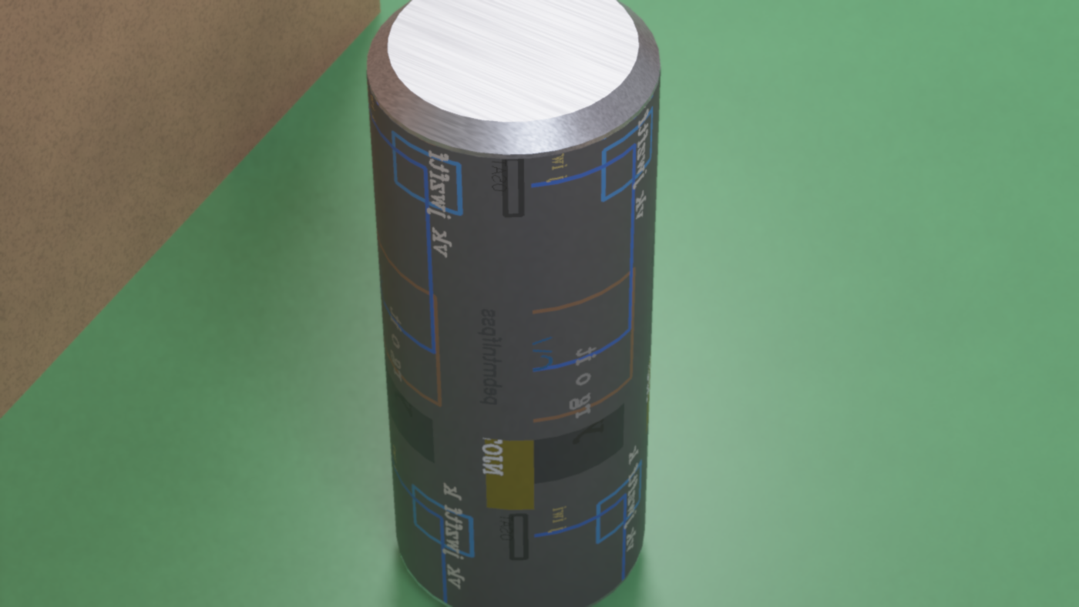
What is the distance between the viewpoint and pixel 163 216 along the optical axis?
619 mm

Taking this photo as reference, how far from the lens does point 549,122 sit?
44.6 cm

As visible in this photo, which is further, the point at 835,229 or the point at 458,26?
the point at 835,229

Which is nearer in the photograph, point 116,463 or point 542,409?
point 542,409

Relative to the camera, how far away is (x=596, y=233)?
46.4 cm

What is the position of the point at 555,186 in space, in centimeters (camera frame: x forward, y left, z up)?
(45.1, -0.3, 2.0)

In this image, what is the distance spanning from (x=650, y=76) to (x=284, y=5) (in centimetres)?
20.3

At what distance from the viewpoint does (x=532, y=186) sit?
0.45 metres

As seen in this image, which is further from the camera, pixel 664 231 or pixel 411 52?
pixel 664 231

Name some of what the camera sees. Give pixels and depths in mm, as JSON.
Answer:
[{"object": "can", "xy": [516, 291], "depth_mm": 467}]

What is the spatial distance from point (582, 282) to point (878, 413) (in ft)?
0.44

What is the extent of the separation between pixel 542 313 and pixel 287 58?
202mm

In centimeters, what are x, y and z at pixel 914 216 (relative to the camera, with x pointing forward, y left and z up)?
(63.0, -9.2, 2.1)

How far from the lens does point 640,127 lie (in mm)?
457

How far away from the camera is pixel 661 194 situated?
2.087ft

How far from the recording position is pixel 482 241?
0.46 m

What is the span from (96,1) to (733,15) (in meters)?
0.20

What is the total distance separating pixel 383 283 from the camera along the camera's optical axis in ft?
1.61
